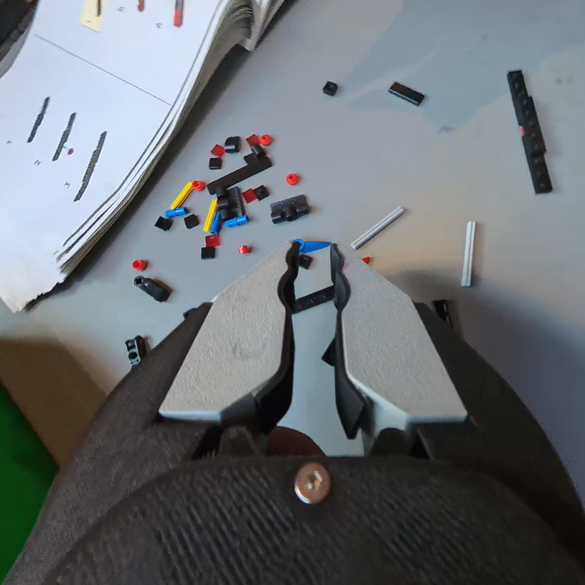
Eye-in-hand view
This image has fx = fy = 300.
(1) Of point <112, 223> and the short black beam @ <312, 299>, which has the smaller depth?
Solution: The short black beam @ <312, 299> is closer to the camera.
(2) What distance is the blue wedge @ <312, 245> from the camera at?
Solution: Roughly 186 mm from the viewpoint.
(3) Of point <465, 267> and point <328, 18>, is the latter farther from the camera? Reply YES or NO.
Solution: YES
